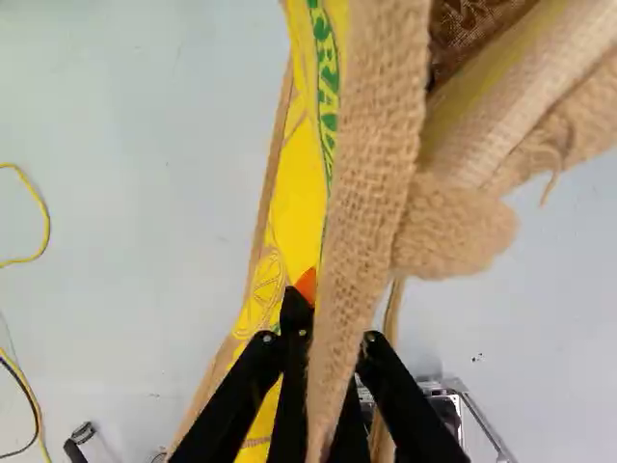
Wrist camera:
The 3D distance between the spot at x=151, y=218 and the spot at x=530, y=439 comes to 154 cm.
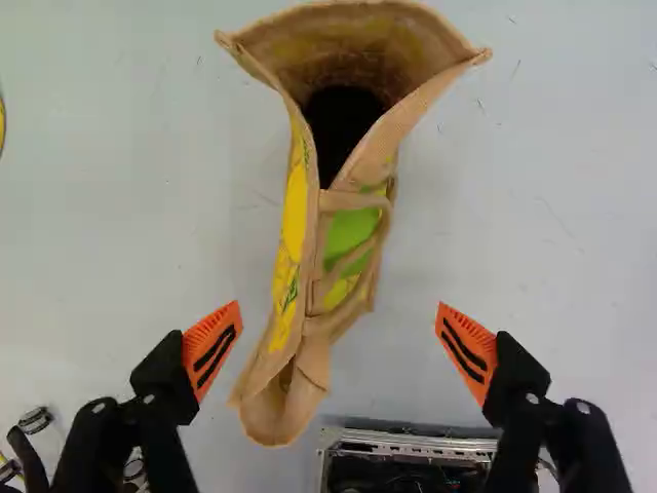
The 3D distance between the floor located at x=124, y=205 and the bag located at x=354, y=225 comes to 55 cm.
